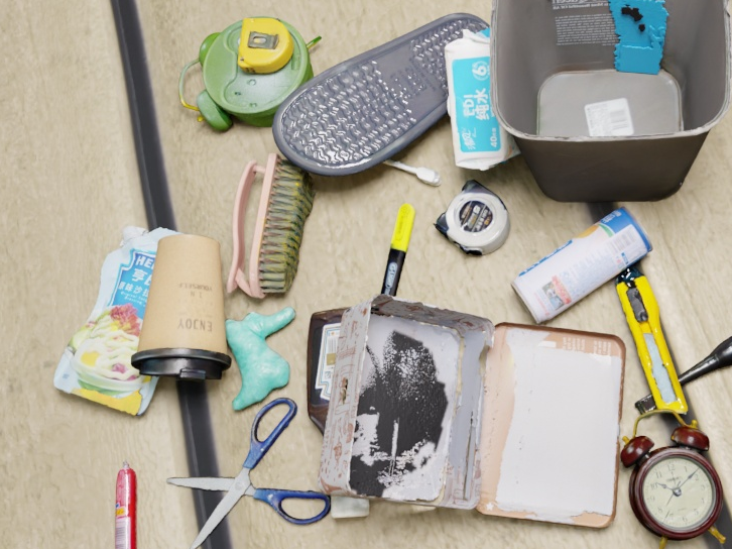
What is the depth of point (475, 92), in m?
0.887
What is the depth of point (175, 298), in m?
0.857
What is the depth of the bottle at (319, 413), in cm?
88.5
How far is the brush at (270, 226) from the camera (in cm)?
94.8
